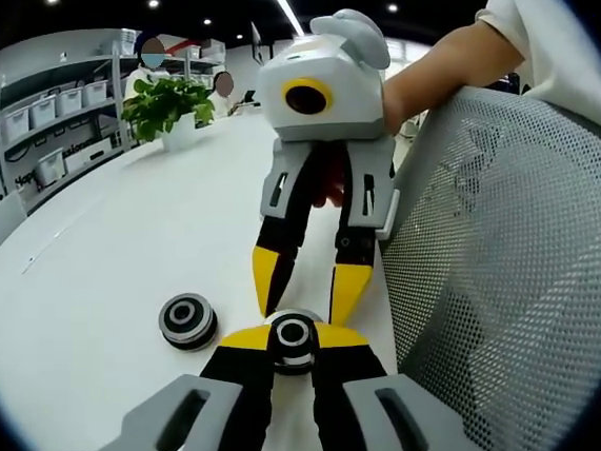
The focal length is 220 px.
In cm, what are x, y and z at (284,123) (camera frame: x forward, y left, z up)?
(13.3, 1.0, 6.5)

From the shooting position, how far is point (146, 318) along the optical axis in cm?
14.2

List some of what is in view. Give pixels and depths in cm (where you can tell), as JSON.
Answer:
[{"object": "wheel", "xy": [293, 341], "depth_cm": 11.8}, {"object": "mesh chair", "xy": [495, 260]}]

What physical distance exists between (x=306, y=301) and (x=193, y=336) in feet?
0.289

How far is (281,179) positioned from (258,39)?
2119 mm

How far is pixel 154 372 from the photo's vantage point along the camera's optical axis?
10.4 centimetres

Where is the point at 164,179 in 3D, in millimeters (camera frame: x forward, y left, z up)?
(422, 302, 101)

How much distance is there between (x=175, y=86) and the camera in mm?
571

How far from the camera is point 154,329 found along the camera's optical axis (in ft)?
0.441

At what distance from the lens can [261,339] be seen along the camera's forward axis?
0.092 m

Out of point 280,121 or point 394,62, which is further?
point 394,62

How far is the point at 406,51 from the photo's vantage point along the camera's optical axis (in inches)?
149.40

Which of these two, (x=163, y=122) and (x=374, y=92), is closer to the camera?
(x=374, y=92)

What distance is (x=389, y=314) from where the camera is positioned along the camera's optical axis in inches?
5.87

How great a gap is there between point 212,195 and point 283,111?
24.8 cm

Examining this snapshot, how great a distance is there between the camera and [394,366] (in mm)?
114

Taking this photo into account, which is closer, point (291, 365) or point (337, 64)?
point (337, 64)

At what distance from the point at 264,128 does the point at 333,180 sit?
0.838 m
